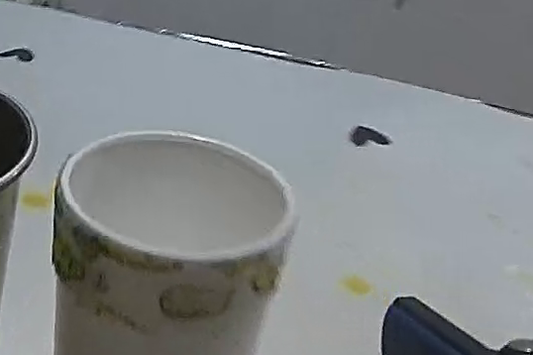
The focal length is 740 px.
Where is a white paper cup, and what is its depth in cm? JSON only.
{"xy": [196, 263], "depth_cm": 17.0}
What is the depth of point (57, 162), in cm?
39.6
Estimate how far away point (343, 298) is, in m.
0.325
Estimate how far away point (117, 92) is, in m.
0.483
